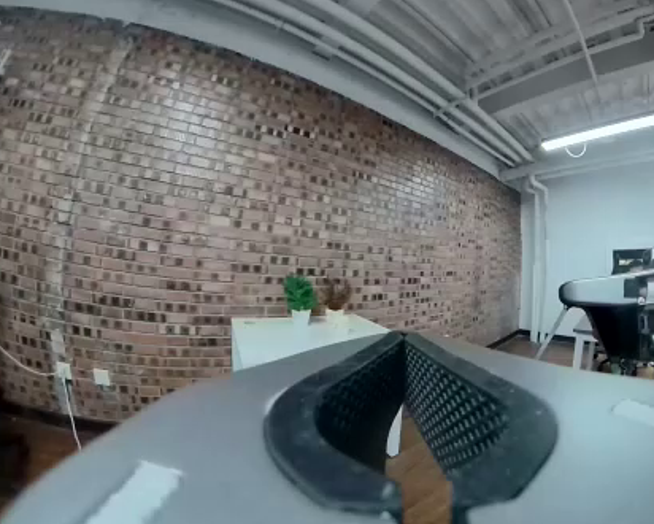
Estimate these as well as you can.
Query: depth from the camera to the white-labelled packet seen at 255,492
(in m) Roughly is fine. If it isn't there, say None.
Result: None
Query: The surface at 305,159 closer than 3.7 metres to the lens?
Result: yes
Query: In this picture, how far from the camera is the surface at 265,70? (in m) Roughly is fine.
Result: about 1.3 metres
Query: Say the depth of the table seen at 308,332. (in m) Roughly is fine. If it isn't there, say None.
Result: about 1.3 metres
